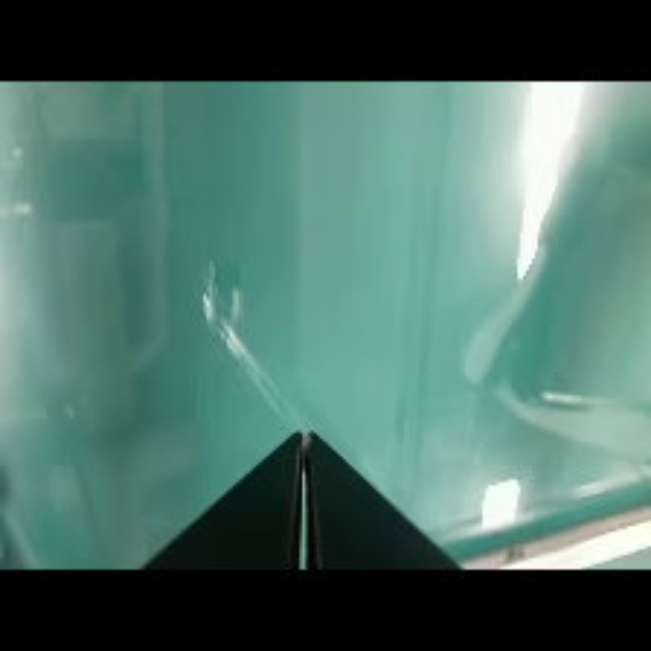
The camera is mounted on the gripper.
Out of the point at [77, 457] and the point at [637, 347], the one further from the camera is the point at [637, 347].
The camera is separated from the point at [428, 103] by 346 mm.
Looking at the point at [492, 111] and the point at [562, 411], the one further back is the point at [562, 411].
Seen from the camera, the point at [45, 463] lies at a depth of 342 mm.
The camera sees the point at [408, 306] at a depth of 377 mm.
